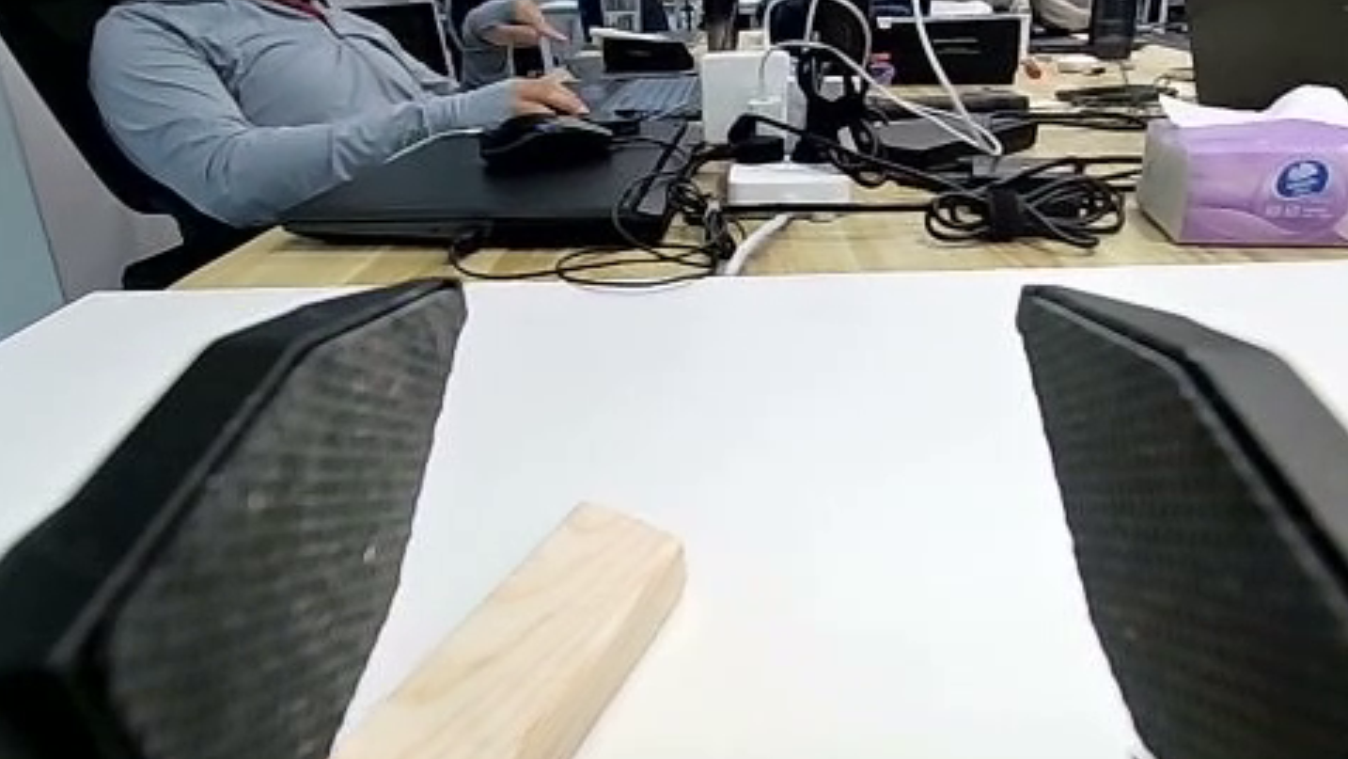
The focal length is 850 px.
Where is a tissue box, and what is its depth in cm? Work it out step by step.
Position in the image: (1270, 181)
Edge pixels: (1273, 242), (1275, 118)
Size in pixels = √((1275 − 1273)² + (242 − 118)²) = 124 px
Actual size ≈ 7.8 cm
Depth = focal length × actual size / size in pixels = 850 × 7.8 / 124 = 53.5 cm
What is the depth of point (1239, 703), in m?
0.060
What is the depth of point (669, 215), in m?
0.594
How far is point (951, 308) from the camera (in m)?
0.433
